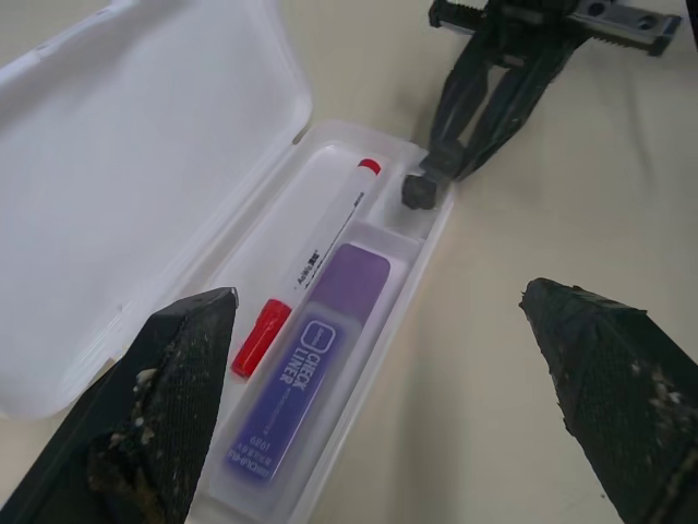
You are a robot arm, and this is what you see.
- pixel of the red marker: <326, 235>
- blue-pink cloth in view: no
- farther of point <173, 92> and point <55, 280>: point <173, 92>
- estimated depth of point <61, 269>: 14.5 cm
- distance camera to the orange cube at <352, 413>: can't see any orange cube
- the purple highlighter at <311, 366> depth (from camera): 16.4 cm
